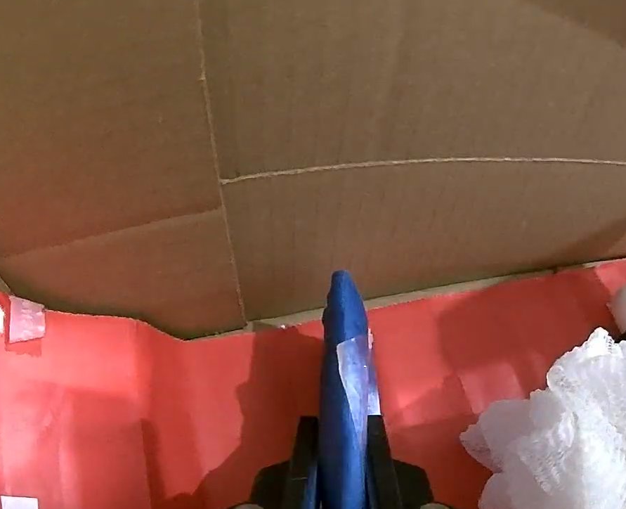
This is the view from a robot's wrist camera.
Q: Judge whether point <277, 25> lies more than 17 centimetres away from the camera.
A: No.
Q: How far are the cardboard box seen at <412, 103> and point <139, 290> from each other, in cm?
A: About 8.8 centimetres.
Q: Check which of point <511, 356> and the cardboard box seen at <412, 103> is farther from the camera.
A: Point <511, 356>.
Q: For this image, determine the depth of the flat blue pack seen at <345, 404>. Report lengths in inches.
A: About 3.6 inches.
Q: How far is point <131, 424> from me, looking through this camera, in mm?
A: About 107 millimetres.
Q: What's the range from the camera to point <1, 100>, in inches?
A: About 2.5 inches.
